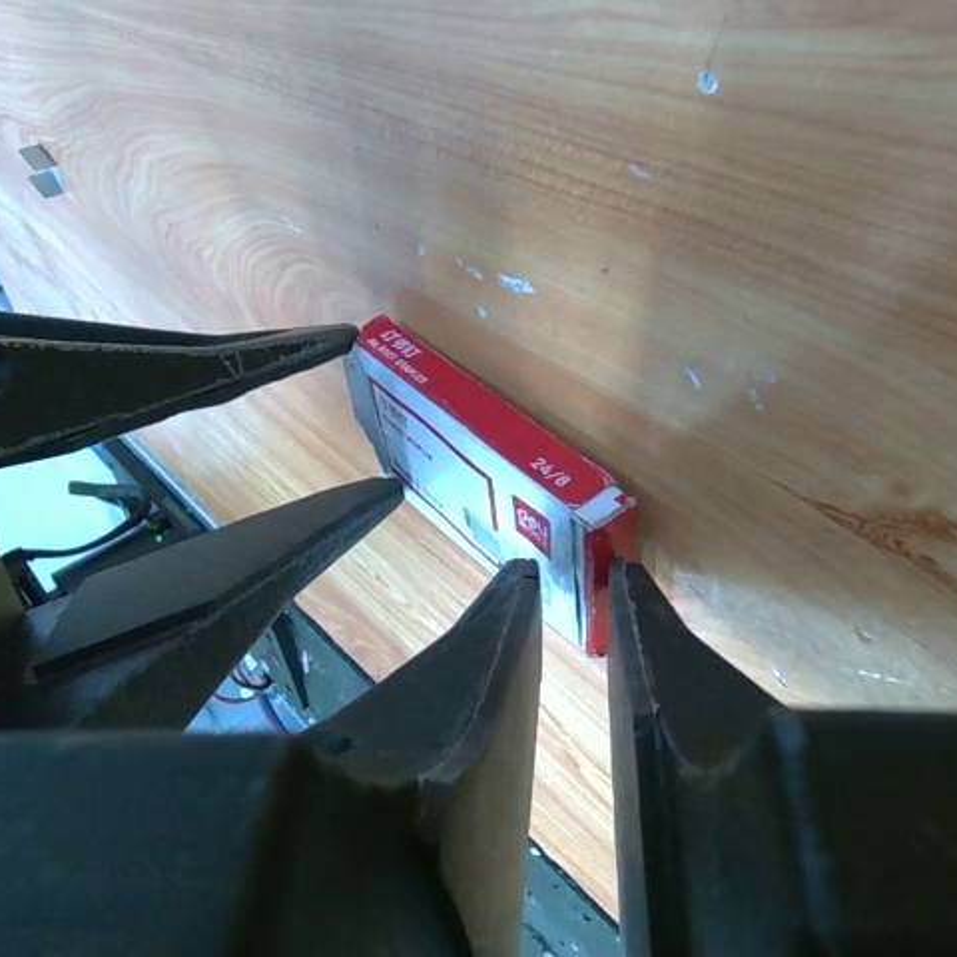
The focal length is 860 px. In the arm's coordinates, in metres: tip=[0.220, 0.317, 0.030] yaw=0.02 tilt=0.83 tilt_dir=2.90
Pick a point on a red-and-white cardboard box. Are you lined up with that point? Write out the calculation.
Red-and-white cardboard box: at (519, 497)
Where the gripper would land if lowered vertically: (557, 564)
Error right in the picture ≈ -0.009 m
Error up in the picture ≈ 0.010 m
Picture right, in the arm's axes = (cos(yaw), sin(yaw)) = (cos(0.02), sin(0.02)) = (1.000, 0.020)
Picture up, in the arm's axes = (-sin(yaw), cos(yaw)) = (-0.020, 1.000)
Move = error right × picture right + error up × picture up = -0.009 × (1.000, 0.020) + 0.010 × (-0.020, 1.000) = (-0.009, 0.010) m
Target = tip + move = (0.220, 0.317) + (-0.009, 0.010) = (0.211, 0.327) m
Length of the move = √((-0.009)² + 0.010²) = 0.013 m
Lined up (within 0.02 m)? 0.013 < 0.02, so yes
